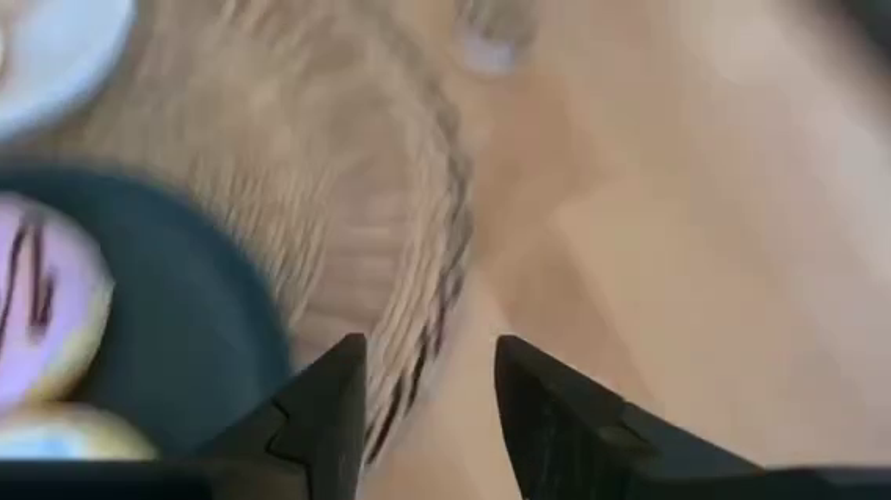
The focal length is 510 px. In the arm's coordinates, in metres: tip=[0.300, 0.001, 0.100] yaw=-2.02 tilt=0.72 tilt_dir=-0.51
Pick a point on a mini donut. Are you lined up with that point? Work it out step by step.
Mini donut: at (0, 284)
Spot straight below the gripper: (402, 418)
Gap right in the image ≈ -0.147 m
Gap up in the image ≈ 0.039 m
Image right, in the arm's axes = (cos(yaw), sin(yaw)) = (cos(-2.02), sin(-2.02)) = (-0.434, -0.901)
Image up, in the arm's axes = (-sin(yaw), cos(yaw)) = (0.901, -0.434)
Move = gap right × image right + gap up × image up = -0.147 × (-0.434, -0.901) + 0.039 × (0.901, -0.434) = (0.099, 0.116) m
Goal = tip + move = (0.300, 0.001) + (0.099, 0.116) = (0.399, 0.117) m
Length of the move = √(0.099² + 0.116²) = 0.153 m
Lined up (within 0.02 m)? 0.153 ≥ 0.02, so no
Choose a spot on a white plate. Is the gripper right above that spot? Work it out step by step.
White plate: at (69, 32)
Spot straight below the gripper: (402, 418)
Gap right in the image ≈ -0.165 m
Gap up in the image ≈ 0.179 m
Image right, in the arm's axes = (cos(yaw), sin(yaw)) = (cos(-2.02), sin(-2.02)) = (-0.434, -0.901)
Image up, in the arm's axes = (-sin(yaw), cos(yaw)) = (0.901, -0.434)
Move = gap right × image right + gap up × image up = -0.165 × (-0.434, -0.901) + 0.179 × (0.901, -0.434) = (0.233, 0.071) m
Goal = tip + move = (0.300, 0.001) + (0.233, 0.071) = (0.533, 0.072) m
Length of the move = √(0.233² + 0.071²) = 0.244 m
Lined up (within 0.02 m)? 0.244 ≥ 0.02, so no
